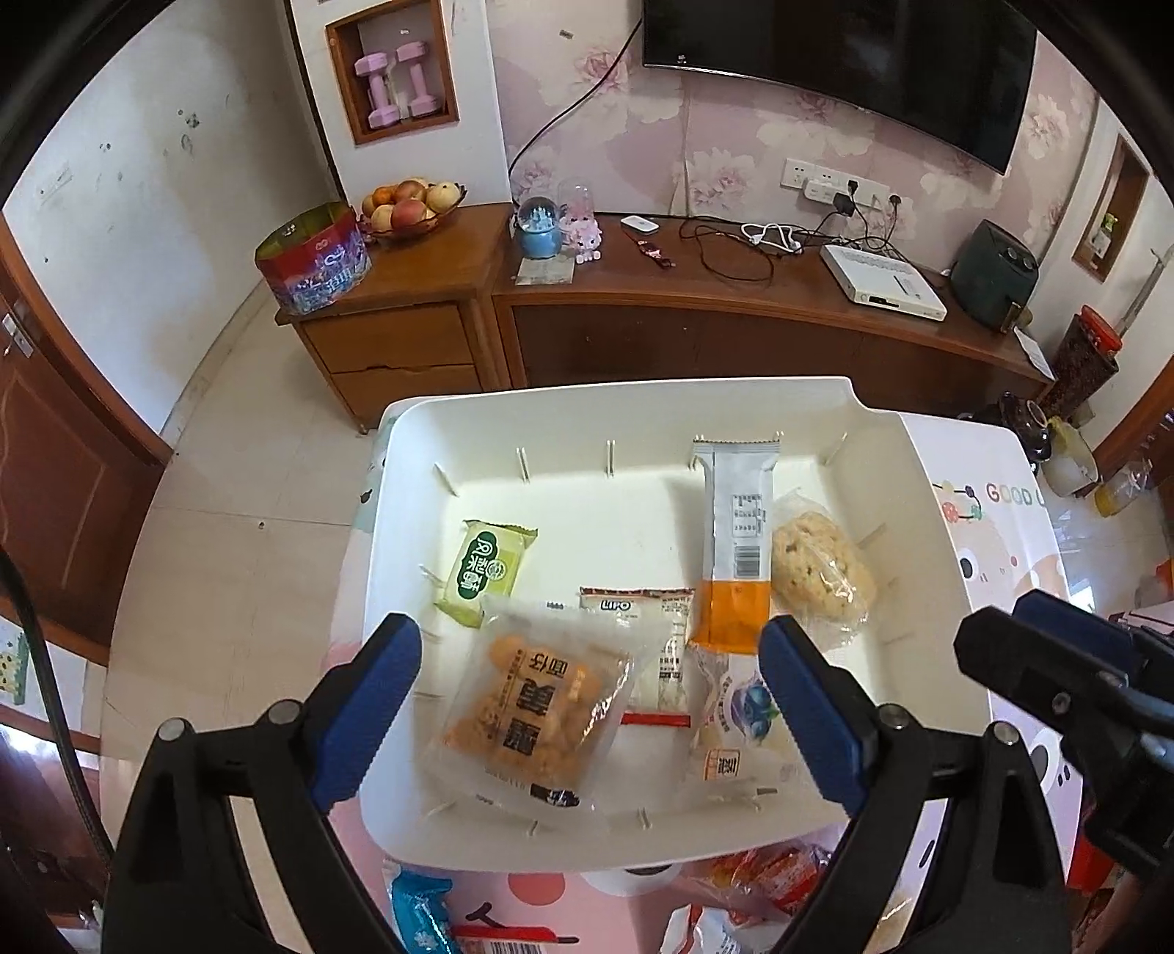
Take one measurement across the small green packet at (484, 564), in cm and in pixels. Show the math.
Real size ~ 6.8 cm
Opposite edges: (458, 624), (502, 525)
Apparent size = sqrt((502 - 458)**2 + (624 - 525)**2) = 108 px
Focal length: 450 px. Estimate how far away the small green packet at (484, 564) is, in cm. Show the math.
Distance = focal length * real size / apparent size = 450 * 6.8 / 108 = 28.3 cm
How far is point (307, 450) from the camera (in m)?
1.177
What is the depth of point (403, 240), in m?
0.860
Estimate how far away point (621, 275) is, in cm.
91.5
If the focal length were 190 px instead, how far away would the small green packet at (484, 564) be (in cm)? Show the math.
Distance = focal length * real size / apparent size = 190 * 6.8 / 108 = 12.0 cm
